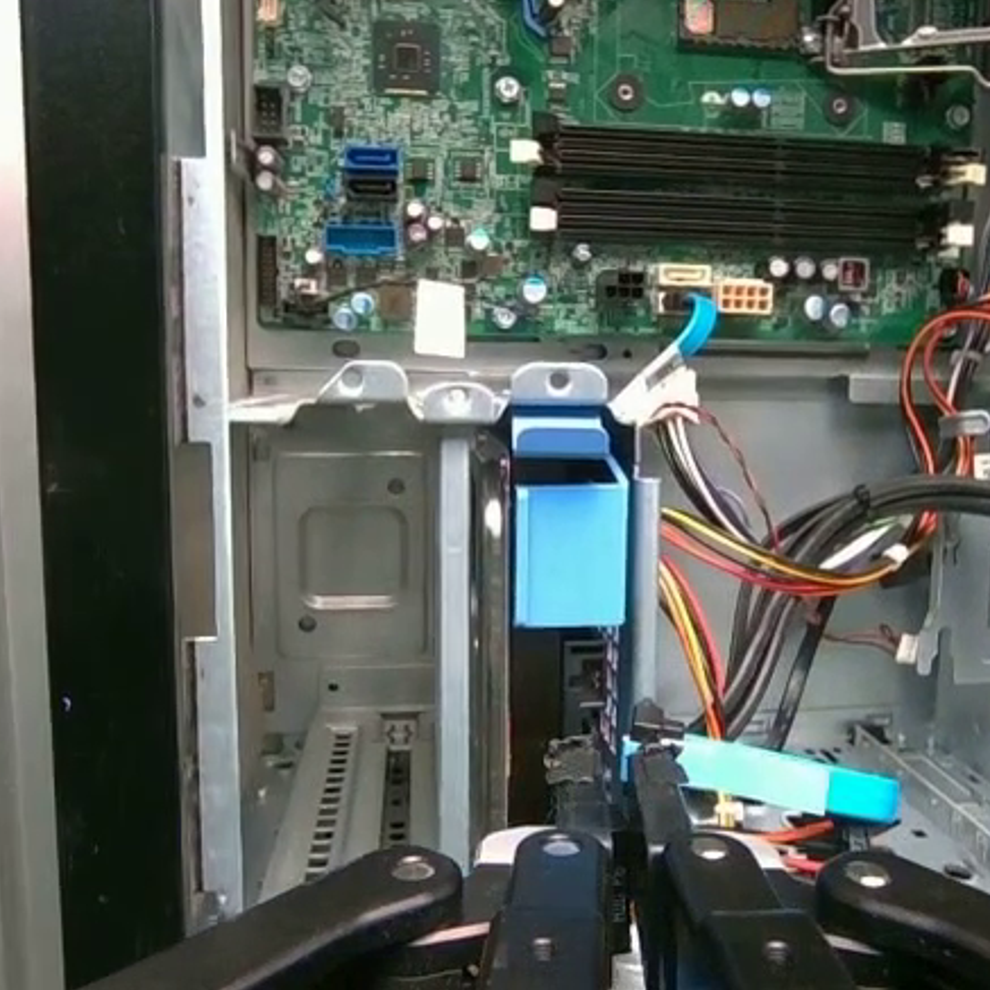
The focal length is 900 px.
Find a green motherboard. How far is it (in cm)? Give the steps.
Location: (572, 112)
Opposite edges: (252, 125), (968, 125)
Size in pixels = 968 − 252 = 716 px
Actual size ≈ 24.9 cm
Distance = focal length × actual size / size in pixels = 900 × 24.9 / 716 = 31.3 cm
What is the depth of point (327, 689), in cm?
32.4
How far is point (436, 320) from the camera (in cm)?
24.9
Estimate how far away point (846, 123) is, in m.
0.32
